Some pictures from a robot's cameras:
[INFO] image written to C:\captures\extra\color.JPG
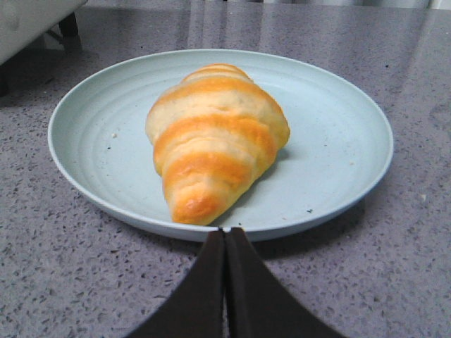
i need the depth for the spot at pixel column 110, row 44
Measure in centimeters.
roughly 37.6 centimetres

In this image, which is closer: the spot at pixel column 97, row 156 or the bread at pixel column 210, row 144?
the bread at pixel column 210, row 144

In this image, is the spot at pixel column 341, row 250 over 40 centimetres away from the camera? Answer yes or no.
no

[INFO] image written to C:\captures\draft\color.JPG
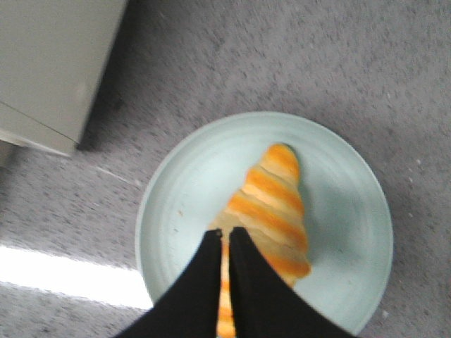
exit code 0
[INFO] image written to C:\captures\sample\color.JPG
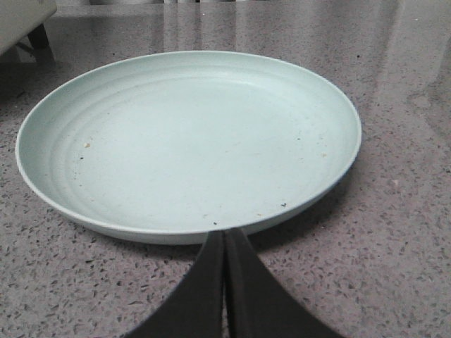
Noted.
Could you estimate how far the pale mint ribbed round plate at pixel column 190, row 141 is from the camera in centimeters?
roughly 23.3 centimetres

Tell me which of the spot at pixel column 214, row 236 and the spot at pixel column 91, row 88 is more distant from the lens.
the spot at pixel column 91, row 88

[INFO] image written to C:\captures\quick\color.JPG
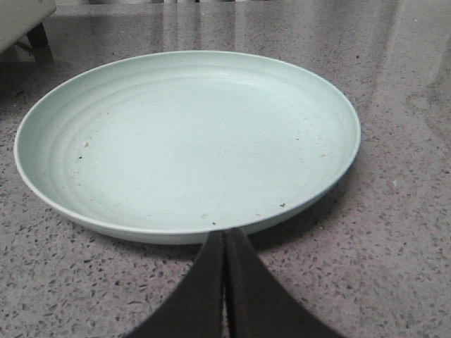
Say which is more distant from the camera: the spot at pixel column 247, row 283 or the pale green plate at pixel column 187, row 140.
the pale green plate at pixel column 187, row 140

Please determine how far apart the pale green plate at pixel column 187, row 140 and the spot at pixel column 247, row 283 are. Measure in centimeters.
roughly 16.3 centimetres

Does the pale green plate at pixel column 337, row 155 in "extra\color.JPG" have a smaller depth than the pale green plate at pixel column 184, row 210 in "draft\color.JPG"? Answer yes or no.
yes

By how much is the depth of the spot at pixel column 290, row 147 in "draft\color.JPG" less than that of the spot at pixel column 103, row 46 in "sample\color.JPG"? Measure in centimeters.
8.7 centimetres

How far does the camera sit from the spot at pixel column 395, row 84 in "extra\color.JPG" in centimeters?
roughly 32.1 centimetres

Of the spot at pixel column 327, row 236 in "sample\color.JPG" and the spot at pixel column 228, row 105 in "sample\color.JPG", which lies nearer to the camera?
the spot at pixel column 327, row 236 in "sample\color.JPG"

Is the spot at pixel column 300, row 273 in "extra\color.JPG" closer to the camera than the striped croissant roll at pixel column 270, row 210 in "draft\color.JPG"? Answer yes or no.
yes

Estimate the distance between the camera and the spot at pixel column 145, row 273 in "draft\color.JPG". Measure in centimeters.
roughly 26.8 centimetres

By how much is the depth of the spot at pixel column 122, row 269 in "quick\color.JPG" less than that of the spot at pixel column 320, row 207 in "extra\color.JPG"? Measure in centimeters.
2.8 centimetres

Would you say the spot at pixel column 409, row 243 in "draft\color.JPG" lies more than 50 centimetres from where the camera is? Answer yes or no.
no

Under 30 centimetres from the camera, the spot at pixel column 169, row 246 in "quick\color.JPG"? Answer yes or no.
yes

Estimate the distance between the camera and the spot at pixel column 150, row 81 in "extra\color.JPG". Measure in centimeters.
roughly 27.8 centimetres

